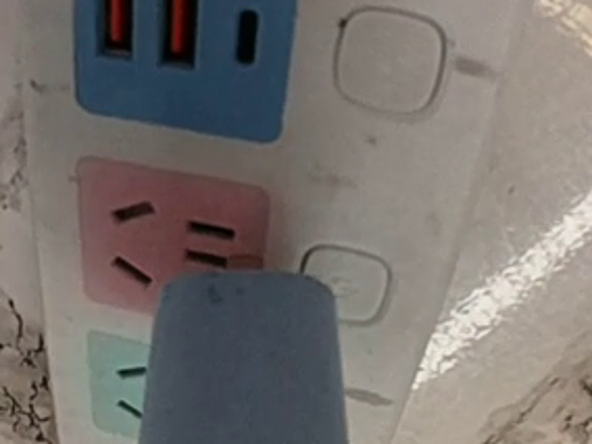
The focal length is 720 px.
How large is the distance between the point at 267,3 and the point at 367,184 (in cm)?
3.2

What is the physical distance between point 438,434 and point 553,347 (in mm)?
42

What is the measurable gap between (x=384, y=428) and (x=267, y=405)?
0.203 ft

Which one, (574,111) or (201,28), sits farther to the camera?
(574,111)

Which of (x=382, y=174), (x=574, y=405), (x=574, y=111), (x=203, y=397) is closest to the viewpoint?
(x=203, y=397)

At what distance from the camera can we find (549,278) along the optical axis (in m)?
0.154

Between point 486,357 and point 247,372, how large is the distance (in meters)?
0.093

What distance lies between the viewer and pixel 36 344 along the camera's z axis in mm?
195

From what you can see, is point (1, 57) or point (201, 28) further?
point (1, 57)

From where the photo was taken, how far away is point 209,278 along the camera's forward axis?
10.7cm

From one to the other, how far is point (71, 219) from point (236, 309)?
0.138 feet

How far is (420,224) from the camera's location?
11.5cm

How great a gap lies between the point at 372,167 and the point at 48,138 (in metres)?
0.054

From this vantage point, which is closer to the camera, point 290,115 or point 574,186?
point 290,115

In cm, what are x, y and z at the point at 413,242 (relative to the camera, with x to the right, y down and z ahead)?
(1.9, 0.4, 11.7)

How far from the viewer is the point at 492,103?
0.101 metres

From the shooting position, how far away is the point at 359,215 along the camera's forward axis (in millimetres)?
116

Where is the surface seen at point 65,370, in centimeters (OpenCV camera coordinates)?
(-5.0, 3.3, 15.1)

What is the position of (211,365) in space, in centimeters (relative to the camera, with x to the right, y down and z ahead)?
(-1.1, 1.9, 9.4)

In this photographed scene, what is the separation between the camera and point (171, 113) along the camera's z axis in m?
0.110

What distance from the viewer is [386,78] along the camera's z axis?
10.2cm

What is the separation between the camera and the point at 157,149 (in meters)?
0.115

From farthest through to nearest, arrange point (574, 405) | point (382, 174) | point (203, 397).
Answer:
point (574, 405) → point (382, 174) → point (203, 397)
